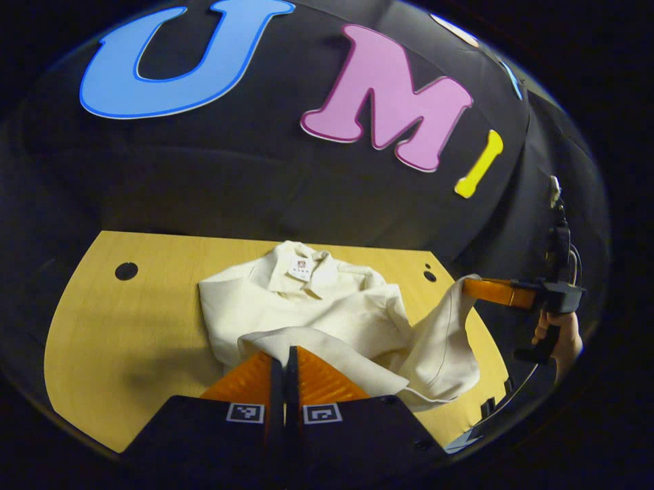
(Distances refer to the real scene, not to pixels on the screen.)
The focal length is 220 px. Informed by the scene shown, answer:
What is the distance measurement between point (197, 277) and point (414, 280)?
0.59 m

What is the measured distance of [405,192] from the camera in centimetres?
51.6

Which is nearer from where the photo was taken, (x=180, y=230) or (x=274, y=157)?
(x=274, y=157)

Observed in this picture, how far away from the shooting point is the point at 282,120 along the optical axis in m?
0.30

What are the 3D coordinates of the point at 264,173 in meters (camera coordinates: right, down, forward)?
(-0.114, -0.157, 0.380)

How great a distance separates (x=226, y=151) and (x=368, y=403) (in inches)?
16.11

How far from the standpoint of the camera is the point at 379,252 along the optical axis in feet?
2.26

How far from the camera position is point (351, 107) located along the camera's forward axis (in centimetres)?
30.5

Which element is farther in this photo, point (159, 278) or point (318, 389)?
point (159, 278)

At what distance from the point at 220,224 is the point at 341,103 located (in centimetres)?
39.1

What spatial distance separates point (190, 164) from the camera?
311mm

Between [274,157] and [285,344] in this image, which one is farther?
[274,157]

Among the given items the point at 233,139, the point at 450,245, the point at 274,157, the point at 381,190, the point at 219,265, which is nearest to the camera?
the point at 233,139

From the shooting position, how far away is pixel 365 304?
42.0 cm

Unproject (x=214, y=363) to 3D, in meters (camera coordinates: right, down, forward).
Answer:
(-0.162, 0.209, 0.253)

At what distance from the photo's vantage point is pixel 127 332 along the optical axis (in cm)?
21.4

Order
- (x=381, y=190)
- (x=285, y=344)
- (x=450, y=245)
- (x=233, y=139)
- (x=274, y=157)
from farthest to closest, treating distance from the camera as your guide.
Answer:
(x=450, y=245), (x=381, y=190), (x=274, y=157), (x=233, y=139), (x=285, y=344)

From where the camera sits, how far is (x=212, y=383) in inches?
8.85

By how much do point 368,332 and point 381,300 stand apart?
0.290 feet

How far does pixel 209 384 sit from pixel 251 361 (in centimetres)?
23.0

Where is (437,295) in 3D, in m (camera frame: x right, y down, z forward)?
(0.344, 0.169, 0.592)

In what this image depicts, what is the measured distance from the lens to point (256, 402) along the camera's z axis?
0.07 metres

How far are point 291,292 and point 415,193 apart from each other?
0.42 m
